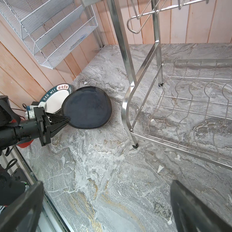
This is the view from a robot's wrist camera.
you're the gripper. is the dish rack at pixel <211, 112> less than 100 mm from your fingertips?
no

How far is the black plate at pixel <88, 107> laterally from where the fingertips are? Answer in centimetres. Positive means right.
-5.8

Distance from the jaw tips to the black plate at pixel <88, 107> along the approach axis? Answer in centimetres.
35.9

